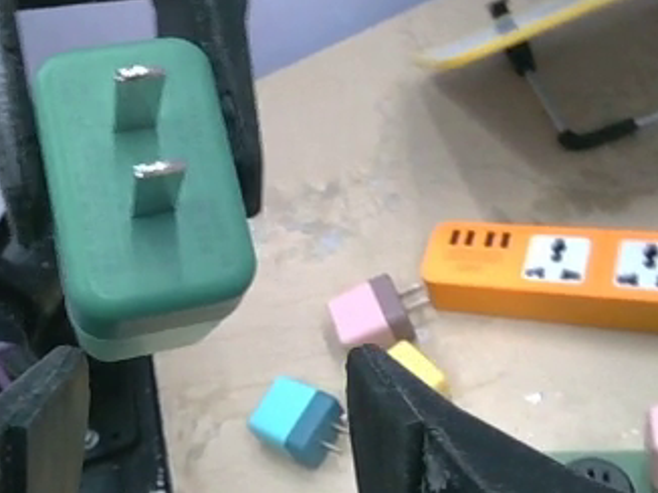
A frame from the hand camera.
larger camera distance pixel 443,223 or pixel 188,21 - Pixel 443,223
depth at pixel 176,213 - 10.9cm
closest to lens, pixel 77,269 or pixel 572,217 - Pixel 77,269
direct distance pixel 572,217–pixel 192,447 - 29.0cm
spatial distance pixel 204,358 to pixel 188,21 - 44.9cm
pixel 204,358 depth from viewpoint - 55.7cm
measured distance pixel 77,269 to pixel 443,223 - 43.8cm
